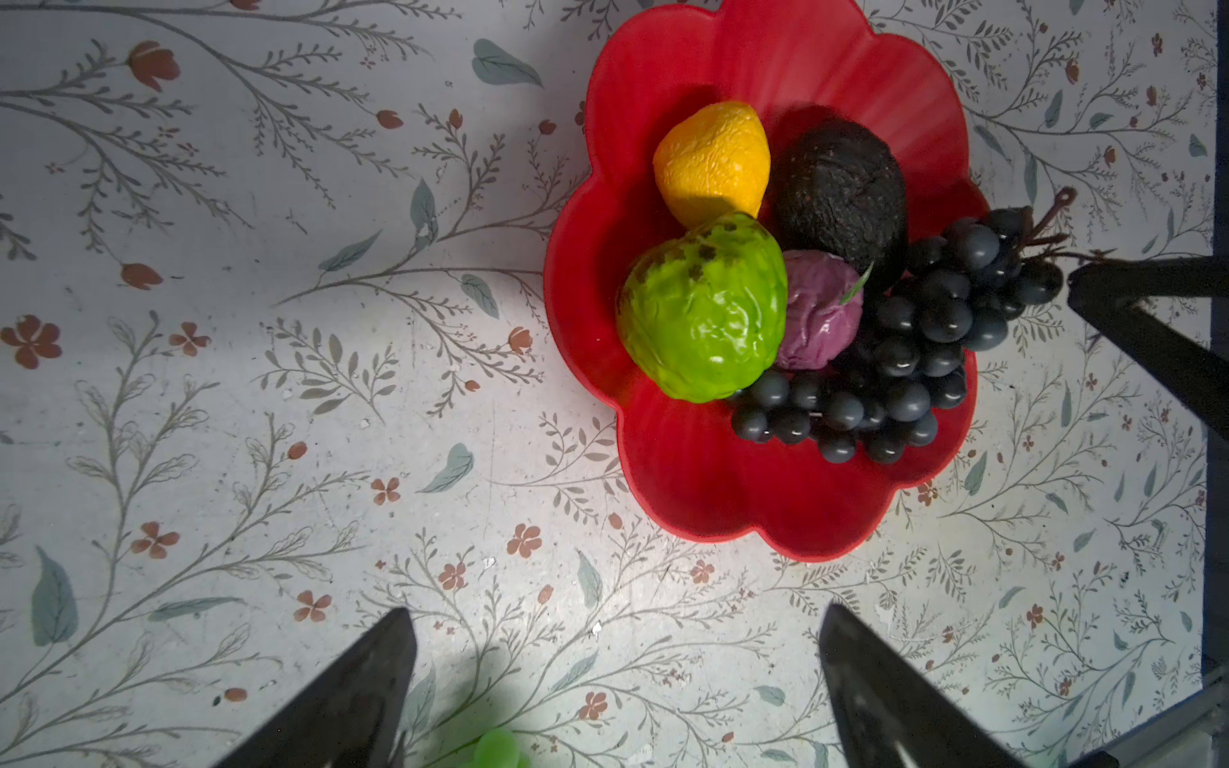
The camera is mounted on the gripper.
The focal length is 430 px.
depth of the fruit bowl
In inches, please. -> 8.4
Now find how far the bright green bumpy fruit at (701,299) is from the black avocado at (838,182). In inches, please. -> 4.0
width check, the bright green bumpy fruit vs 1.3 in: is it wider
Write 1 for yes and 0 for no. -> 1
